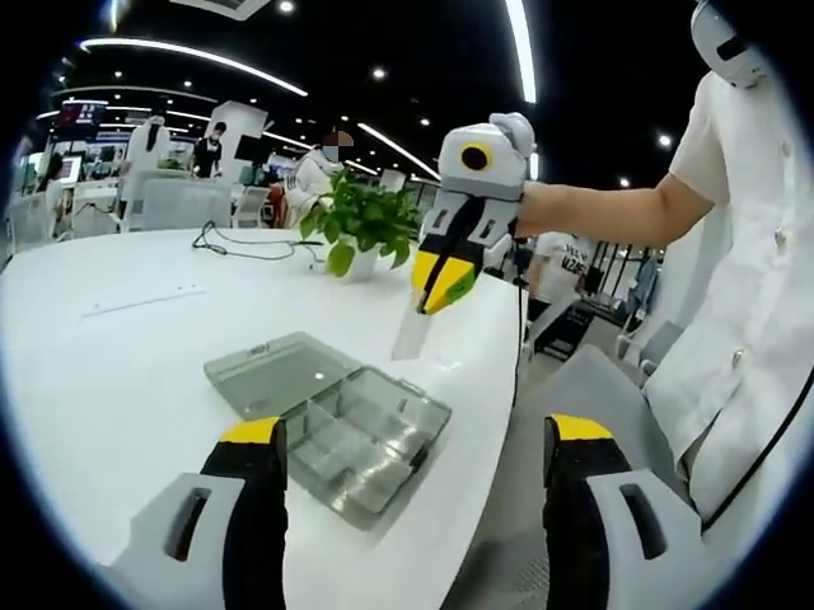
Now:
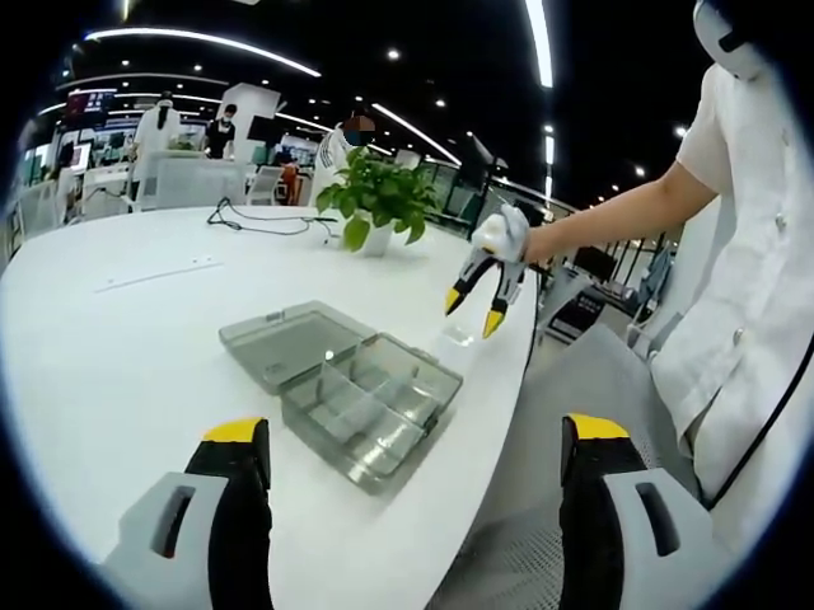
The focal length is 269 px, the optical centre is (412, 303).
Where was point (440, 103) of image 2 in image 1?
[425, 122]
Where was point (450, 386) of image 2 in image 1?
[439, 419]
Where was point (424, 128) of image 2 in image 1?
[408, 147]
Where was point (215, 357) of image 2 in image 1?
[200, 392]
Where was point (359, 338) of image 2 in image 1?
[345, 372]
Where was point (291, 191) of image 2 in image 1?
[278, 212]
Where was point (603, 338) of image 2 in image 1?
[595, 360]
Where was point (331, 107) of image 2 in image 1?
[317, 126]
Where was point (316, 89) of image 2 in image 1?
[302, 109]
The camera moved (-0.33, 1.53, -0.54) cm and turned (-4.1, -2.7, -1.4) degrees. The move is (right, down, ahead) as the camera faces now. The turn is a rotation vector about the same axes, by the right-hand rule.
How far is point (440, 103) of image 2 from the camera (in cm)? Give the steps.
Same point in image 1: (425, 122)
Lens distortion: too large to triangulate
Depth ≈ 354.6 cm
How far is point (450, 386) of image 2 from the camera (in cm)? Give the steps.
Same point in image 1: (439, 419)
Lens distortion: too large to triangulate
Depth ≈ 28.2 cm
